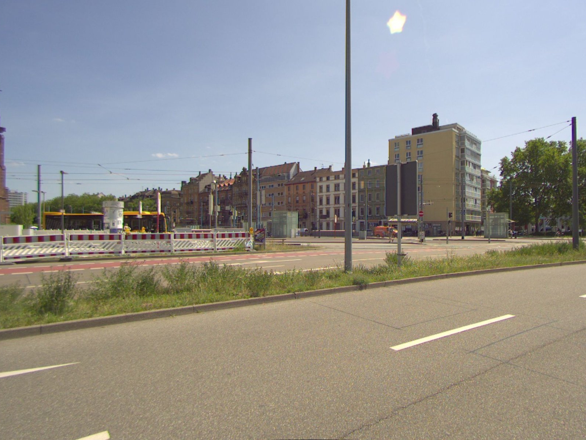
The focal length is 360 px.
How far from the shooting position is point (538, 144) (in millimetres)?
71854

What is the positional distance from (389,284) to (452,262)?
153 inches

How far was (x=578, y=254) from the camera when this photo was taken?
15.1m

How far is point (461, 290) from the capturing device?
299 inches

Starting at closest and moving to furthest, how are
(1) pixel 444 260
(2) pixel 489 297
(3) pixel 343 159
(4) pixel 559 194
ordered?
1. (2) pixel 489 297
2. (3) pixel 343 159
3. (1) pixel 444 260
4. (4) pixel 559 194

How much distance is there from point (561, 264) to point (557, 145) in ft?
270

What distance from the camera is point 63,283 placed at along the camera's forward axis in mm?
6448

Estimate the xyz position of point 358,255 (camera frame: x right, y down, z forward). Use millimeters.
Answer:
(3160, 1617, 17151)

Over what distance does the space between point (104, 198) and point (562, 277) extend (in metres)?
22.4

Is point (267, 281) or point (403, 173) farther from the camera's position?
point (403, 173)

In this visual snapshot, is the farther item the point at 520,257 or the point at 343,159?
the point at 520,257

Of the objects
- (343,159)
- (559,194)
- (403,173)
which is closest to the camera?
(343,159)

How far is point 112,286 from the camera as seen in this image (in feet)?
24.8

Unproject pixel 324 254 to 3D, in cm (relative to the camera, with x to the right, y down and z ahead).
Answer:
(152, 160, 1727)

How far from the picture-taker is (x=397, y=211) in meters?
11.0

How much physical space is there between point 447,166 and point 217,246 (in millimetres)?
70746

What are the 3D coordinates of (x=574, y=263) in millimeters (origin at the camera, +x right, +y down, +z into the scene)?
(10629, 1575, 12980)

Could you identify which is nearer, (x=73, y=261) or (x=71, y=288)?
(x=71, y=288)

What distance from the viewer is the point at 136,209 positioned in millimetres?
38100

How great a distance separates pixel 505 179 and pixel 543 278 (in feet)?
258

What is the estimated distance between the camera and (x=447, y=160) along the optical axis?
3057 inches

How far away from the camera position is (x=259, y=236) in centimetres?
2101

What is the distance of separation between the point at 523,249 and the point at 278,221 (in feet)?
146
